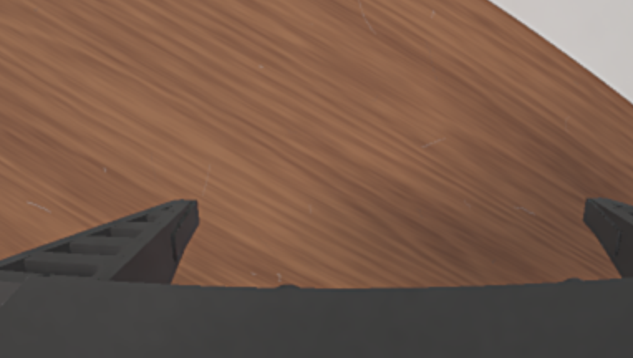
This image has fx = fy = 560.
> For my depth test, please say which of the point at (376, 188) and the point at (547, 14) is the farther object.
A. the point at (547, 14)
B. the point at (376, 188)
A.
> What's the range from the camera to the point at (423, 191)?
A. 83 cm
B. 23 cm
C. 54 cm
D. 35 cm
B.
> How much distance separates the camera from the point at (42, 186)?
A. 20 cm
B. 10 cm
A.
